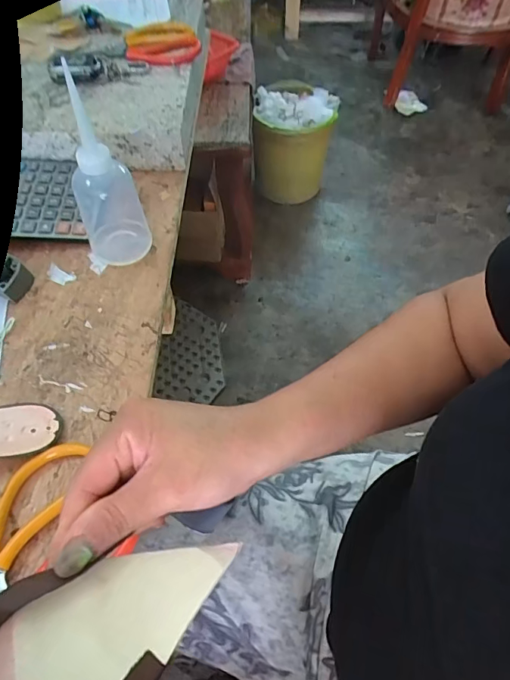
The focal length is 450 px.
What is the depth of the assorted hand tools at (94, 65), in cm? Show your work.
Edge pixels: (48, 73), (198, 38)
Actual span: about 21.1 cm
Apparent span = sqrt((198 - 48)^2 + (73 - 38)^2) = 154 px
Depth = focal length * actual span / apparent span = 450 * 21.1 / 154 = 61.7 cm
